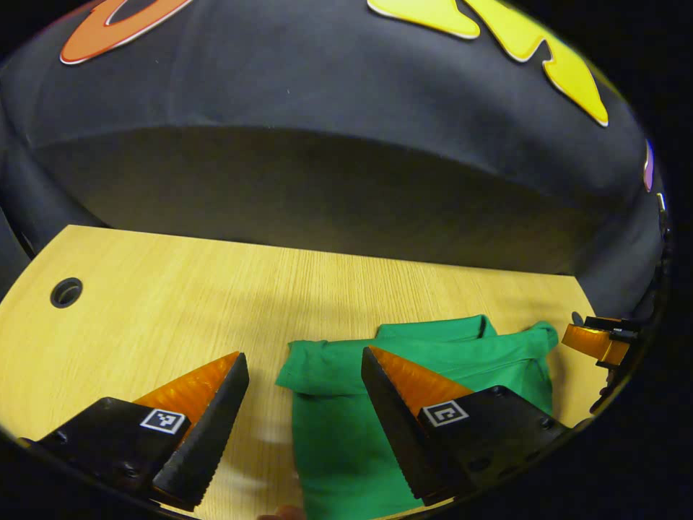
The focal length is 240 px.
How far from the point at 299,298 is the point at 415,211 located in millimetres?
168

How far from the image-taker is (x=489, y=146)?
160 mm

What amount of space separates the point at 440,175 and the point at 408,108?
0.264 ft

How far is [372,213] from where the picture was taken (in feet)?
0.816

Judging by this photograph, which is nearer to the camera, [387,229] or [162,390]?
[162,390]

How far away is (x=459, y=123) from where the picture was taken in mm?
150

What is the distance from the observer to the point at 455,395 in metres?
0.079

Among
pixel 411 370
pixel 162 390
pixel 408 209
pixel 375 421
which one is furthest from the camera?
pixel 408 209

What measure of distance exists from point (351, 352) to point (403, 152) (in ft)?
0.697

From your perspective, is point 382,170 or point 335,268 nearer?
point 382,170

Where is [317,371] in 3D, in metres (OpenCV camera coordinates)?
(-0.023, 0.111, 0.180)

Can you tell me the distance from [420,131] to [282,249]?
22.9 centimetres

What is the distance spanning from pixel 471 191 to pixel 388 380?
220 millimetres

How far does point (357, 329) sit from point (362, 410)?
0.315 feet

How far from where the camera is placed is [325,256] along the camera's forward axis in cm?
29.8

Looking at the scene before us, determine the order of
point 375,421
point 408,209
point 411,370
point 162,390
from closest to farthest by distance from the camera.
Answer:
point 162,390
point 411,370
point 375,421
point 408,209

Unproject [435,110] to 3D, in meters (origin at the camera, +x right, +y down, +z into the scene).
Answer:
(0.082, -0.145, 0.148)

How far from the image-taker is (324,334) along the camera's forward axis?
0.713 ft

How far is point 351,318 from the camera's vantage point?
0.791 ft

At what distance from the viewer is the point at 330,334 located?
0.218m

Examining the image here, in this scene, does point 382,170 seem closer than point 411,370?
No

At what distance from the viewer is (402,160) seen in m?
0.194

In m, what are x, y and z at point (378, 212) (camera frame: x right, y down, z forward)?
(0.036, -0.059, 0.248)
